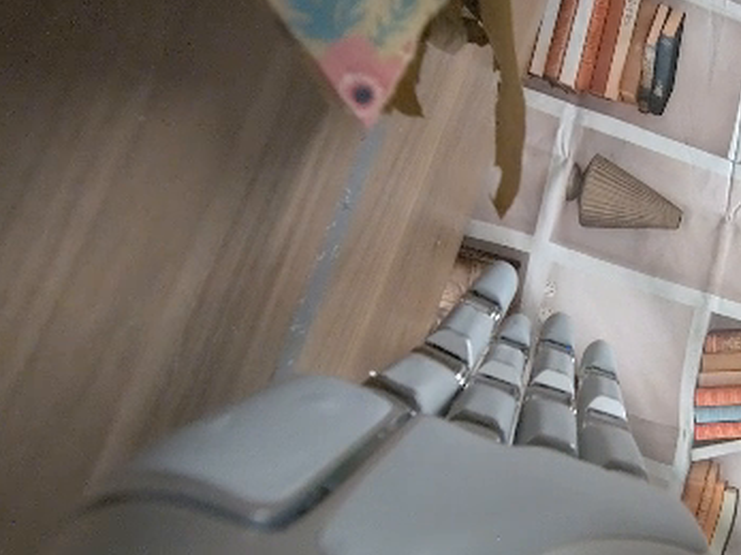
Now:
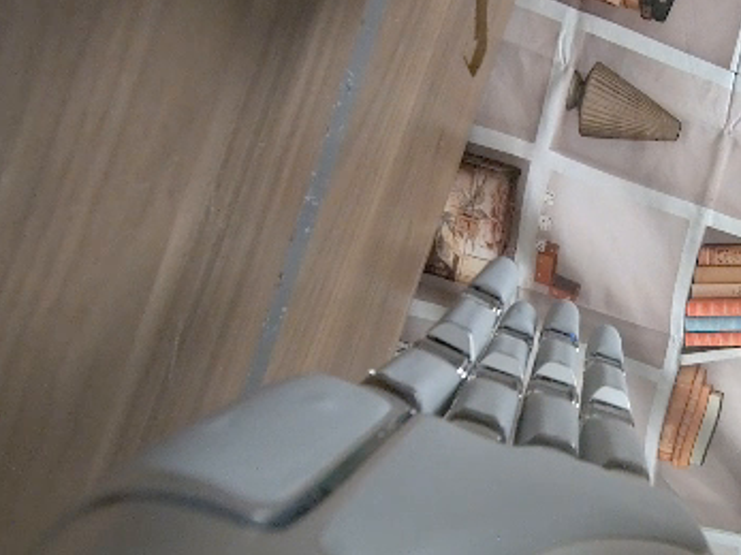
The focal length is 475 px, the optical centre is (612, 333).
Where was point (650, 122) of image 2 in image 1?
[652, 211]
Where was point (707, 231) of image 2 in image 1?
[713, 318]
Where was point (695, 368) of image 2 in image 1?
[707, 463]
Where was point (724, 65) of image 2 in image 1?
[723, 154]
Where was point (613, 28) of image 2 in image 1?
[612, 122]
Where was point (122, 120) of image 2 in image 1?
[60, 294]
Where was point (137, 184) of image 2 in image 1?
[76, 364]
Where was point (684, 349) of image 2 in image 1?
[695, 442]
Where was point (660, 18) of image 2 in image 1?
[658, 111]
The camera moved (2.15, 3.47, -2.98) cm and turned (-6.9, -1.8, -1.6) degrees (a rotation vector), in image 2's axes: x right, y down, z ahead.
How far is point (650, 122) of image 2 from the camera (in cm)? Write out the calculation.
Match in image 1: (652, 211)
Lens distortion: small, but non-square pixels can throw off triangulation
Depth by eye ≈ 55.7 cm
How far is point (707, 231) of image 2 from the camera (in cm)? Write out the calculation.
Match in image 1: (713, 318)
Lens distortion: small, but non-square pixels can throw off triangulation
Depth by eye ≈ 58.0 cm
